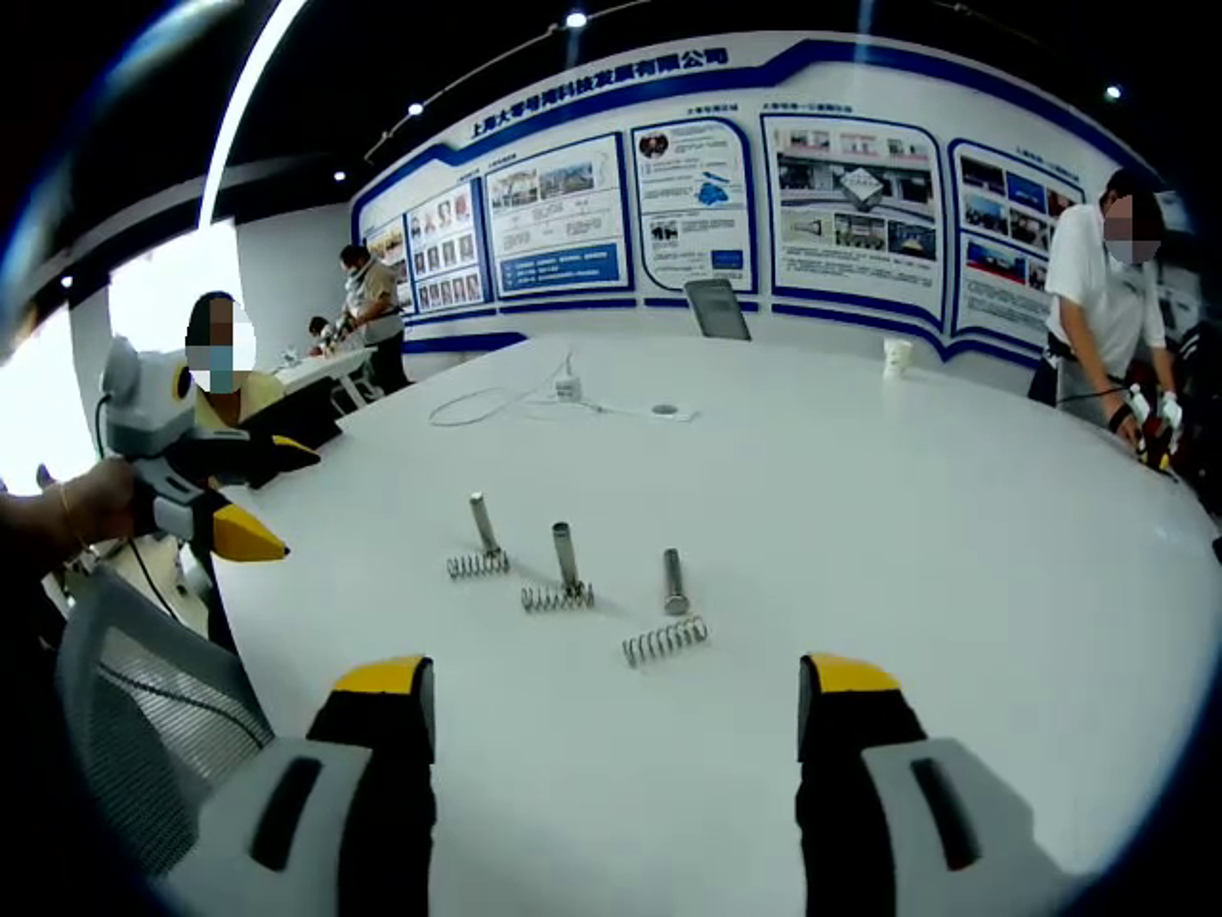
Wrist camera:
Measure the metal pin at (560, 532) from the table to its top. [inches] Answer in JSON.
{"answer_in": 2.2}
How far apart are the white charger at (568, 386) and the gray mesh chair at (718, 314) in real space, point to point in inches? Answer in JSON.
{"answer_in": 39.0}
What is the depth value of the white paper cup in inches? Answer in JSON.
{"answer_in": 27.1}
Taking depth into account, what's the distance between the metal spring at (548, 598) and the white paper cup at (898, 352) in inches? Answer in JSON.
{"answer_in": 33.5}
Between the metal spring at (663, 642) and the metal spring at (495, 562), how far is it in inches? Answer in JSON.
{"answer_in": 6.2}
